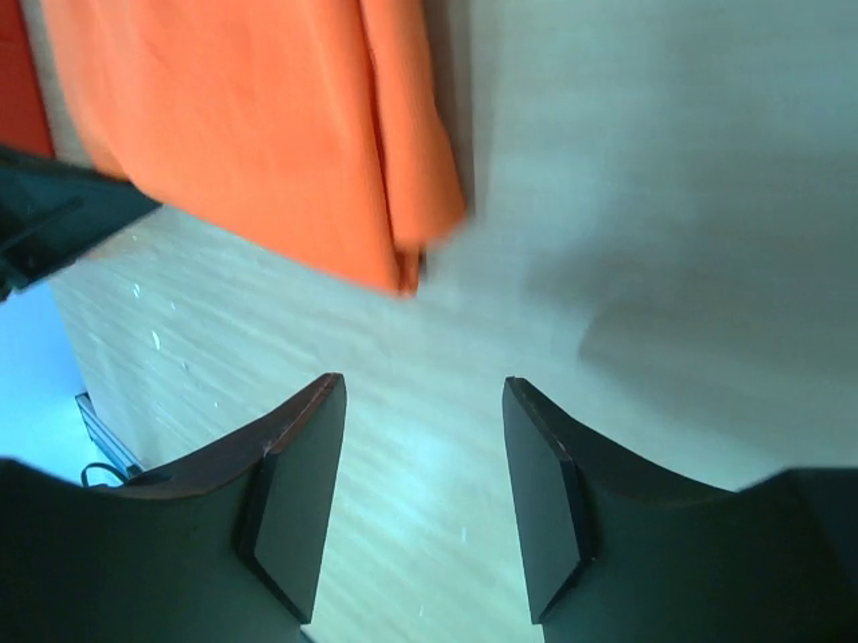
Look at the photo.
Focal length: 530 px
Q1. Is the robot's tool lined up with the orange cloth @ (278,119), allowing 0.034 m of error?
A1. no

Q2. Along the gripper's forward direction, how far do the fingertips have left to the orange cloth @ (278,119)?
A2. 0.08 m

